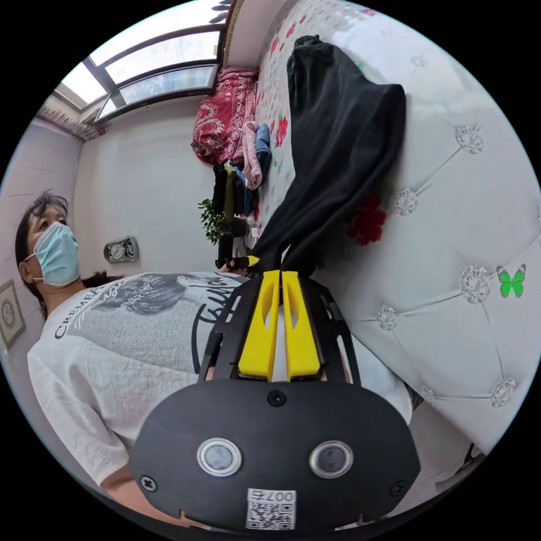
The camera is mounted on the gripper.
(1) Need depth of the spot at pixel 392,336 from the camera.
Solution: It's about 7 inches away.
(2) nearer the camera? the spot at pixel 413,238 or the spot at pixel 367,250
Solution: The spot at pixel 413,238 is in front.
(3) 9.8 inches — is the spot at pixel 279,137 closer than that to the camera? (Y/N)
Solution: N
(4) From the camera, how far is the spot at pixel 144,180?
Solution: Somewhere near 55 inches.
